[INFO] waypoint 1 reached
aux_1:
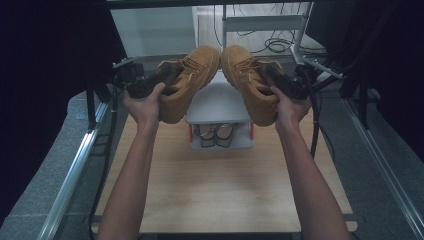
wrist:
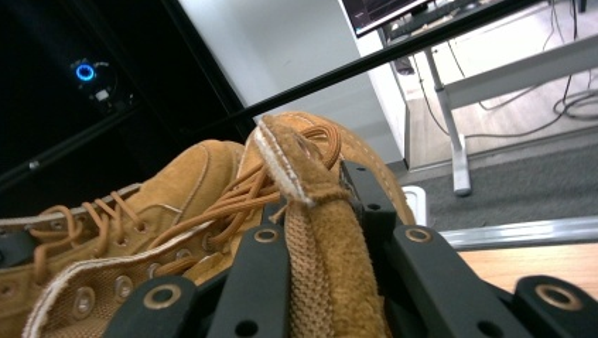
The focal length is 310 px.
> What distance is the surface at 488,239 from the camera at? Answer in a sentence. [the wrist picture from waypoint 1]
The surface at 488,239 has a depth from the camera of 116 cm.
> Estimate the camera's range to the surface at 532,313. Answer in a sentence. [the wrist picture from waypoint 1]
The surface at 532,313 is at a depth of 5 cm.
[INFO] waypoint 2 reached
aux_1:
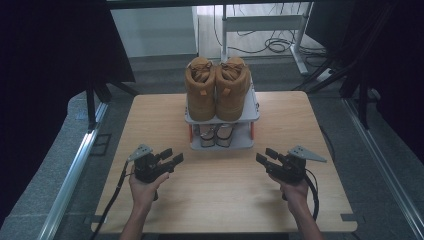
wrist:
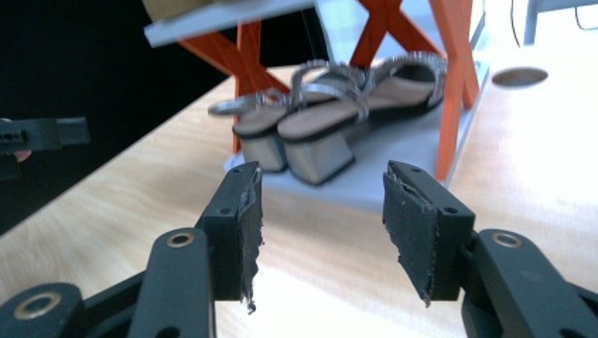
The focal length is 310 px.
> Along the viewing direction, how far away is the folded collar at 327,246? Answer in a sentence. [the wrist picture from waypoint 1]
Measured from the camera, the folded collar at 327,246 is 7 cm away.
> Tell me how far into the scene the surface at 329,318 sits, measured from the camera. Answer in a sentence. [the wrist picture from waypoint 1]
The surface at 329,318 sits 6 cm from the camera.
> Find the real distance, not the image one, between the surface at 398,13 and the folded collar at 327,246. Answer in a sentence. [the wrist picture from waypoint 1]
Taking depth into account, the surface at 398,13 and the folded collar at 327,246 are 153 cm apart.
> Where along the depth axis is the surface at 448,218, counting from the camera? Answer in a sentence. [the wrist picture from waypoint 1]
From the lens, the surface at 448,218 is about 133 cm away.
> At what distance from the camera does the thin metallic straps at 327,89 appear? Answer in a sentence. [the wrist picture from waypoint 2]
The thin metallic straps at 327,89 lies at roughly 27 cm from the camera.
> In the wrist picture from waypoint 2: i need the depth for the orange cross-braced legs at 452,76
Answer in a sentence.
From where the picture was taken, the orange cross-braced legs at 452,76 is about 23 cm away.
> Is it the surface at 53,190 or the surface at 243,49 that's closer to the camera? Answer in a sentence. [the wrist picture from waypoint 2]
Of the surface at 53,190 and the surface at 243,49, the one in front from the camera's view is the surface at 243,49.
